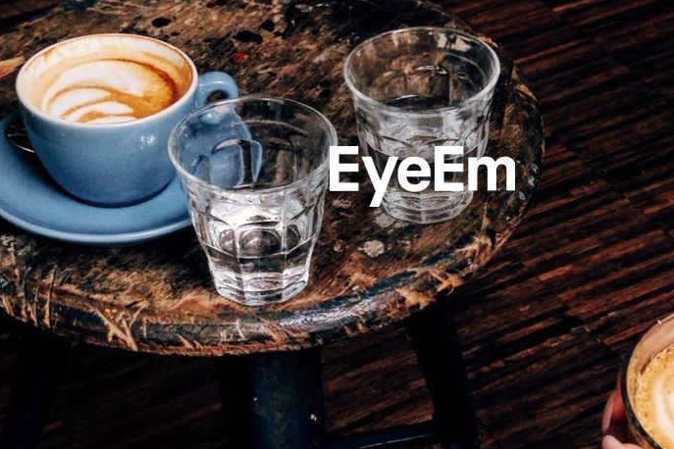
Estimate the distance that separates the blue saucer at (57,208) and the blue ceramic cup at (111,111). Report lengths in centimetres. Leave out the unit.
6.5
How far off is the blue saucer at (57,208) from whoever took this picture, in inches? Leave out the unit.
50.6
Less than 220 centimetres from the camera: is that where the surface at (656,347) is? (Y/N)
Y
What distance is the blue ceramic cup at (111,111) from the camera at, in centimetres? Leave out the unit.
130.1
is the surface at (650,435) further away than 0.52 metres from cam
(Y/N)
Y
